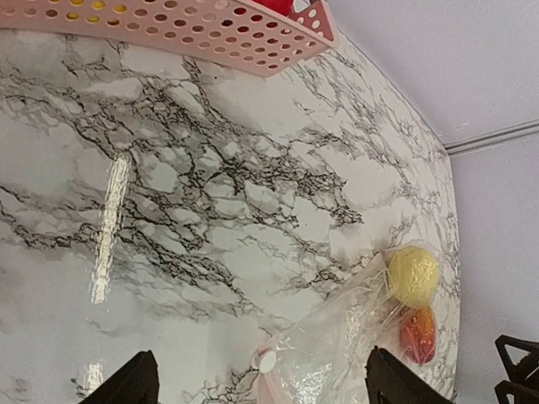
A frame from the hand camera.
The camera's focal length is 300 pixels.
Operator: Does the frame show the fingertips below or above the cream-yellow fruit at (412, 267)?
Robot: below
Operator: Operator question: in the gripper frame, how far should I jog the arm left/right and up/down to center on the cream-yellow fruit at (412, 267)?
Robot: right: 18.6 cm and down: 11.1 cm
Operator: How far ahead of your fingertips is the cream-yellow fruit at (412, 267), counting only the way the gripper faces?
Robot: approx. 21.3 cm
